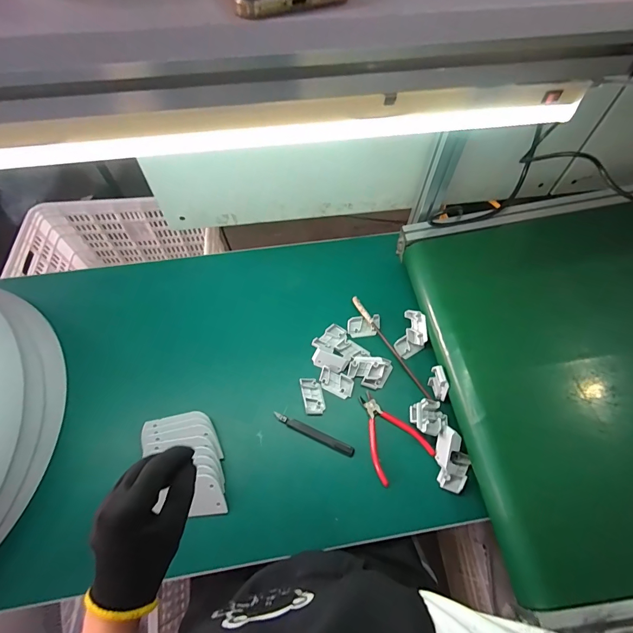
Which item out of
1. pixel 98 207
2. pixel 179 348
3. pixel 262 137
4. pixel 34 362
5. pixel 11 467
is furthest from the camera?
pixel 98 207

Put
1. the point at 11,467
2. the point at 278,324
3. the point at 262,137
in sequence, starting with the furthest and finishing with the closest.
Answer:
1. the point at 278,324
2. the point at 11,467
3. the point at 262,137

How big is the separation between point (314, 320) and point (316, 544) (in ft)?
1.600

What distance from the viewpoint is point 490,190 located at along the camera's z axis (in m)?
0.821

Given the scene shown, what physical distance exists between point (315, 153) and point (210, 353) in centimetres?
47.9

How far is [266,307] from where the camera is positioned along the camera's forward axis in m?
0.880

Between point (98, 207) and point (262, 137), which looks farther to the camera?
point (98, 207)

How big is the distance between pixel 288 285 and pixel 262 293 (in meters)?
0.067

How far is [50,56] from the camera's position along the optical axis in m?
0.225

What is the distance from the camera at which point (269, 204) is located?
777mm

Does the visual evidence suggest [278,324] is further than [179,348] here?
Yes

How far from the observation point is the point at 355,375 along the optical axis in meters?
0.673

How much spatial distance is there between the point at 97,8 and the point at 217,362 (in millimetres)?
670

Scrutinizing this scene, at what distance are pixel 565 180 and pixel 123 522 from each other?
3.315 ft

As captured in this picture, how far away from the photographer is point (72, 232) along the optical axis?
1208 millimetres

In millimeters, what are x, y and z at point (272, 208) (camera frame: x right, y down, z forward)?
(-94, -233, 786)

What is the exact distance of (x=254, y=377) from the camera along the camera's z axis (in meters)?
0.867

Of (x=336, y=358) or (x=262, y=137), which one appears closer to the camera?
(x=262, y=137)

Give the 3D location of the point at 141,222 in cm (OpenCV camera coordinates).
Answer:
(-56.9, -30.6, 118.6)

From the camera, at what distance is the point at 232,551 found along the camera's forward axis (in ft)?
1.855

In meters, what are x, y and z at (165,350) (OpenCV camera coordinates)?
(-0.321, 0.072, 0.775)

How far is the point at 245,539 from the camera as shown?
0.575 metres

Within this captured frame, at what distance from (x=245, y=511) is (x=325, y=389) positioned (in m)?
0.237
